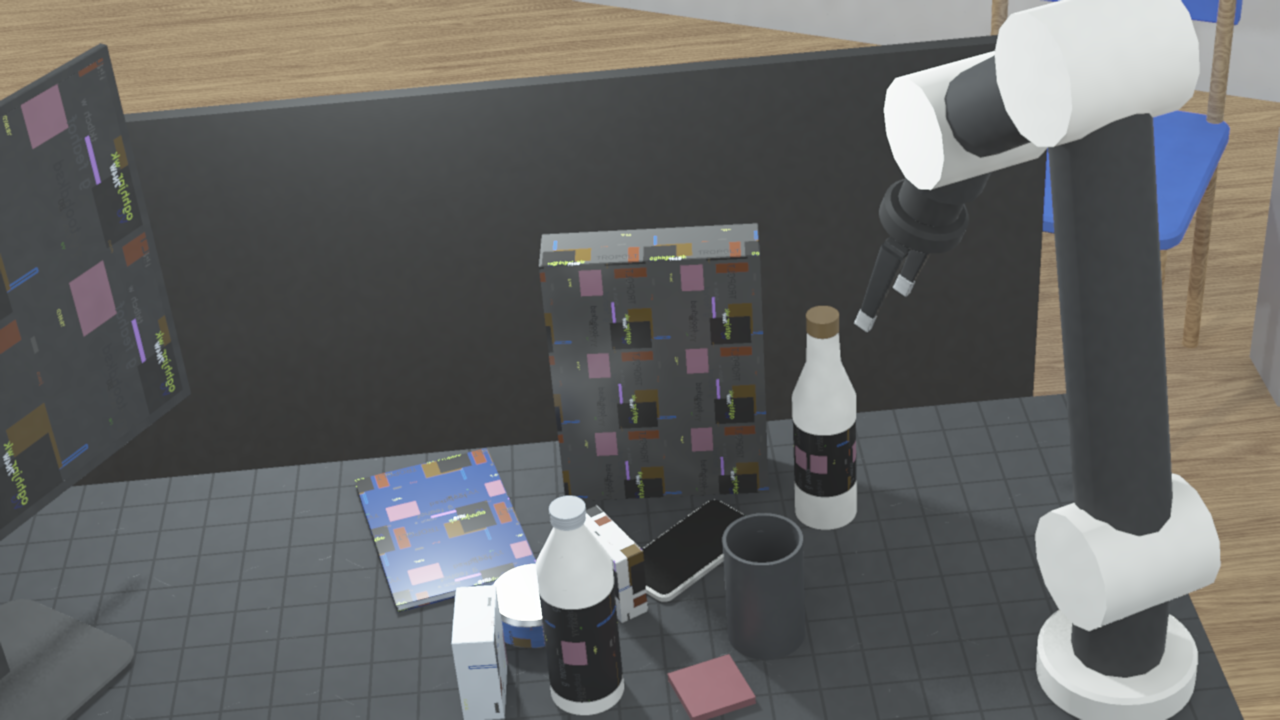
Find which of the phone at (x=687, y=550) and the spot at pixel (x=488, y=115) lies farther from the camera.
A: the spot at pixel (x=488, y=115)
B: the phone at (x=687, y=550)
A
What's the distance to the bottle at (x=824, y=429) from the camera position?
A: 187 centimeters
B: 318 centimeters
A
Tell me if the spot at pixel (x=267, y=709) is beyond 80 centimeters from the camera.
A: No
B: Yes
B
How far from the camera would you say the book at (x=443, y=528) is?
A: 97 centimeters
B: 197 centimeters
B
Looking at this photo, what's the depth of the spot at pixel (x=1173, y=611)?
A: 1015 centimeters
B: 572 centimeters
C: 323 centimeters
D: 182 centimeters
D
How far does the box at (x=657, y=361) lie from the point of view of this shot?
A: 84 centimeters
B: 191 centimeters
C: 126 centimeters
B
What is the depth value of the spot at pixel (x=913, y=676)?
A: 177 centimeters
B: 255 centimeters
A
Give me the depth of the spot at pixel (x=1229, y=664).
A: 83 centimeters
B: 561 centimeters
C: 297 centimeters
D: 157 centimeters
C
